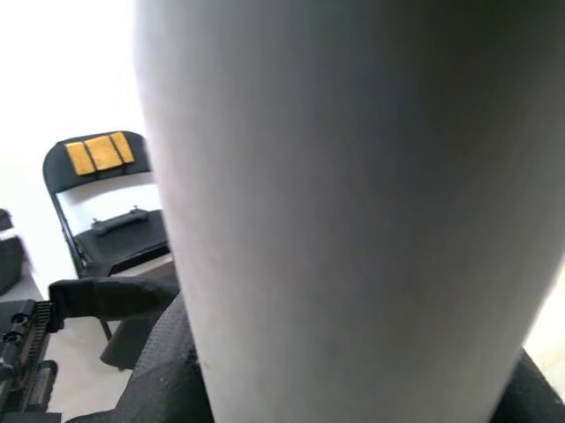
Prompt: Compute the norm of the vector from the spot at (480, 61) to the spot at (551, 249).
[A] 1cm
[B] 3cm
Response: [B]

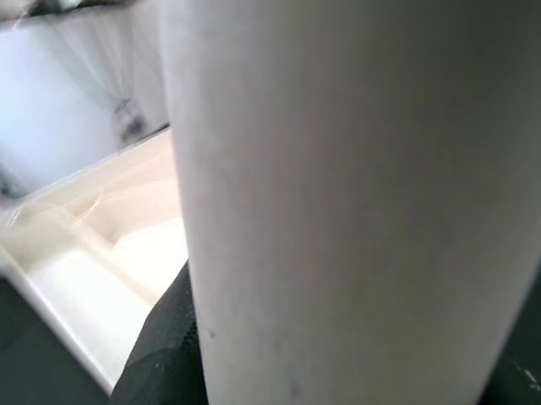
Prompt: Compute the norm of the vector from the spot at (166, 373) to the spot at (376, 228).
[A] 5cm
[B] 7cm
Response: [A]

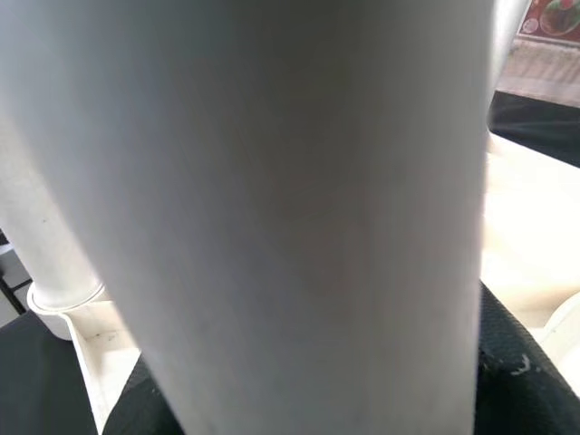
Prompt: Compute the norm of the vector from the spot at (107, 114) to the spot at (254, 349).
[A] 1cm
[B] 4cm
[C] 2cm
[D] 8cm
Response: [B]

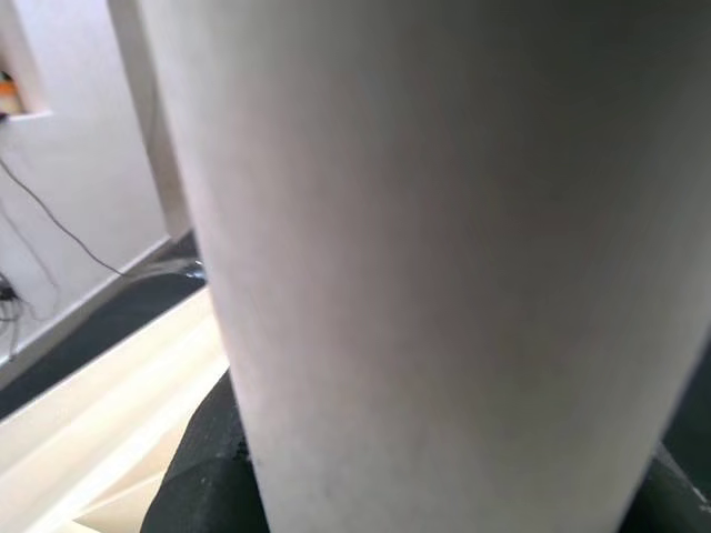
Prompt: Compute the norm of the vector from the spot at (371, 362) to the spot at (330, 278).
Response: 1cm.

